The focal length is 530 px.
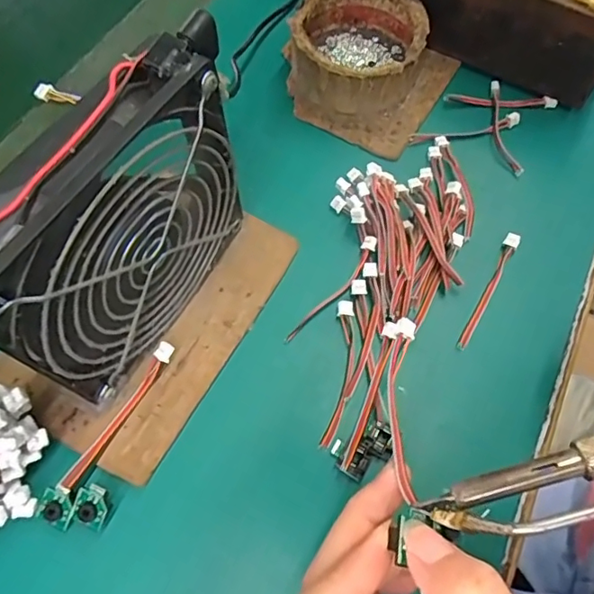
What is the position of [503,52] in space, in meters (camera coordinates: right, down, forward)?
(0.134, -0.158, 0.321)

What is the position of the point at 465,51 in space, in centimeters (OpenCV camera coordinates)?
(11.4, -16.6, 33.6)

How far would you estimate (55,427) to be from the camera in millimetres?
258

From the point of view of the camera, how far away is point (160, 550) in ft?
0.79

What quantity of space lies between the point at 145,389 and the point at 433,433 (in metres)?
0.14

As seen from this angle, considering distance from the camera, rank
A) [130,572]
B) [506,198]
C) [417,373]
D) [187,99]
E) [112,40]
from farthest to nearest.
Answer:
[112,40]
[506,198]
[417,373]
[130,572]
[187,99]

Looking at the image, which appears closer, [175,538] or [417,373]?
[175,538]

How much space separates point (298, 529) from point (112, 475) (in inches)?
3.44

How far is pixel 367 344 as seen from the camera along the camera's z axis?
0.900 feet

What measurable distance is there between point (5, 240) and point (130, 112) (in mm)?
60

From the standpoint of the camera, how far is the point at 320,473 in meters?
0.26

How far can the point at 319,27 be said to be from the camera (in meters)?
0.35

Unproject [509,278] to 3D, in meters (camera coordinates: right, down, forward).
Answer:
(0.124, -0.011, 0.299)

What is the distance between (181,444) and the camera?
0.843ft

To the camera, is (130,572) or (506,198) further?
(506,198)

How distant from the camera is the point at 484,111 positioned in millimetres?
336

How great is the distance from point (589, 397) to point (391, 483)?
30.7 centimetres

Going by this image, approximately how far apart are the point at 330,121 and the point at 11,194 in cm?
21.2

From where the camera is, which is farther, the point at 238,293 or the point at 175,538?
the point at 238,293

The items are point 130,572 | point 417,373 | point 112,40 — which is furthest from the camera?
point 112,40

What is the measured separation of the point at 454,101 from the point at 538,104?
0.06 m

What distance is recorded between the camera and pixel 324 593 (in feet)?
0.52

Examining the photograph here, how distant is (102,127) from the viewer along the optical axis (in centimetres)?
17.7
